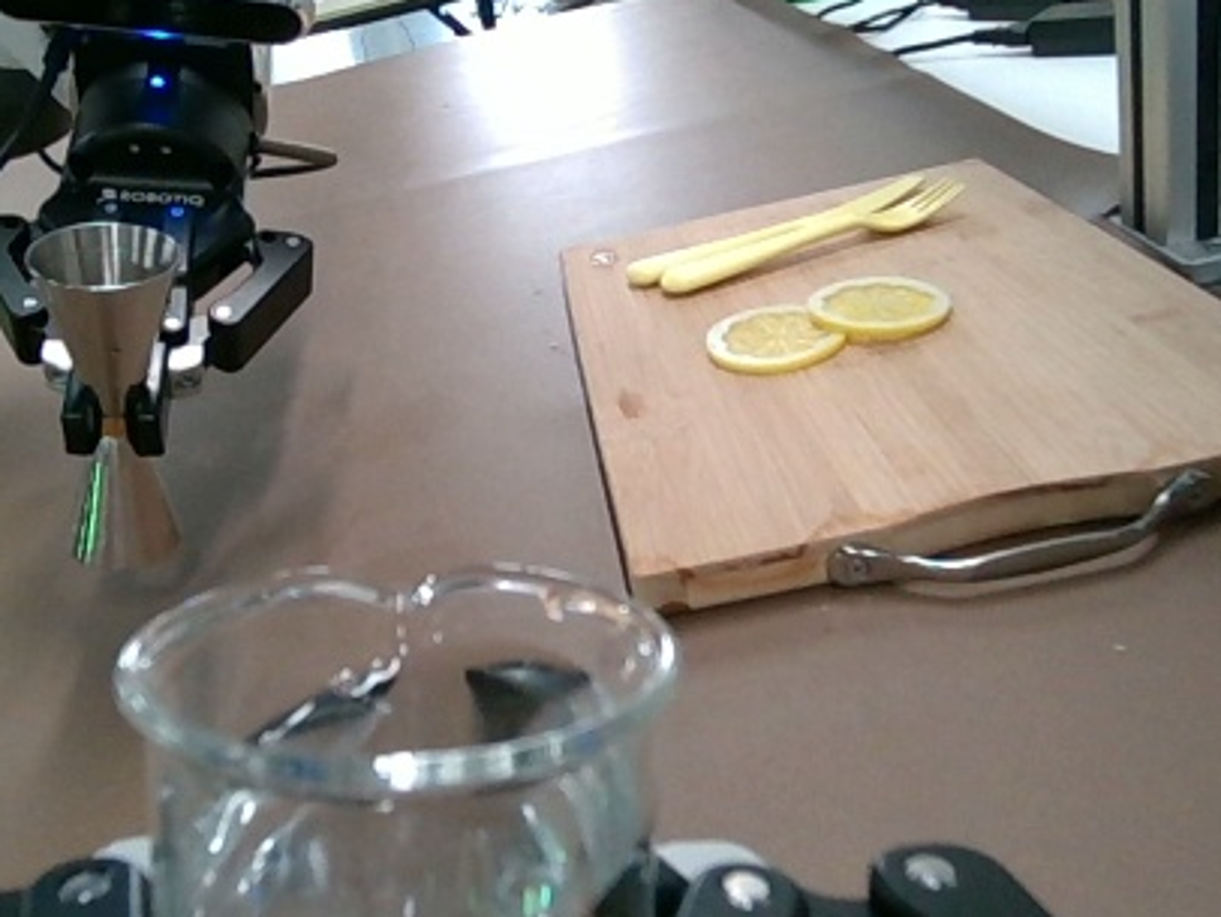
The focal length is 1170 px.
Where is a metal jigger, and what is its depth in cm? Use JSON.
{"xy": [103, 275], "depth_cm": 36.5}
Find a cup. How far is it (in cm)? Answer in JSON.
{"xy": [404, 810], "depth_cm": 11.7}
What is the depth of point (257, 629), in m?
0.186
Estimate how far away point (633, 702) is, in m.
0.142
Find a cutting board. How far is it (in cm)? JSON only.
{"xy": [1084, 374], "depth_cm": 40.6}
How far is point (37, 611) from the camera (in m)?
0.454
